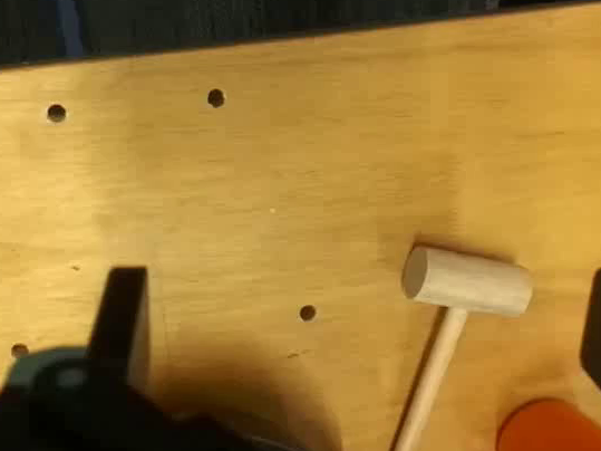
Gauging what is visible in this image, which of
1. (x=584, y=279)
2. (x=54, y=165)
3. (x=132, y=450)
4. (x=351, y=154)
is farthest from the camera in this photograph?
(x=584, y=279)

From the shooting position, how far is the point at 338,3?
1.229 m

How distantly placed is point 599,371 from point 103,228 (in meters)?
0.304

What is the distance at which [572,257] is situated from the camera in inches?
18.89

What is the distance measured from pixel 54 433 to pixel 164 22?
44.87 inches

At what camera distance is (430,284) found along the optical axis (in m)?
0.439

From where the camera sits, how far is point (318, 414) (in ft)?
1.573

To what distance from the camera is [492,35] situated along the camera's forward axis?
1.412 ft

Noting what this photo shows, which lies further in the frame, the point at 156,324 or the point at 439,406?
the point at 439,406

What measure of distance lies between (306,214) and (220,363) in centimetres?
9.7

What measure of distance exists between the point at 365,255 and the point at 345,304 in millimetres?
30

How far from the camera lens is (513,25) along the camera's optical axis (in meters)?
0.431

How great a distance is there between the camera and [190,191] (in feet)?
1.388

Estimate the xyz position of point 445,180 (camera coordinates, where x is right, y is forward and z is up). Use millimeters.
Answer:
(77, 450, 24)

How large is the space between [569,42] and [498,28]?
3.9 cm

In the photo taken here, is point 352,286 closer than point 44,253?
No

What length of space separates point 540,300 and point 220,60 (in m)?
0.230

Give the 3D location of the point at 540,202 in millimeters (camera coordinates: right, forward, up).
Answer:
(130, 465, 13)

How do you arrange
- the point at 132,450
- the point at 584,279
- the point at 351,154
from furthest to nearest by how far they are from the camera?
the point at 584,279
the point at 351,154
the point at 132,450

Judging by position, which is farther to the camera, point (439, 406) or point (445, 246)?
point (439, 406)

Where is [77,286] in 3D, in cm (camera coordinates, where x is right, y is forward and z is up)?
(-11.9, 42.6, -3.2)

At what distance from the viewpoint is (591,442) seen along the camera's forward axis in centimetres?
46.2

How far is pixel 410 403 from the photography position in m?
0.489
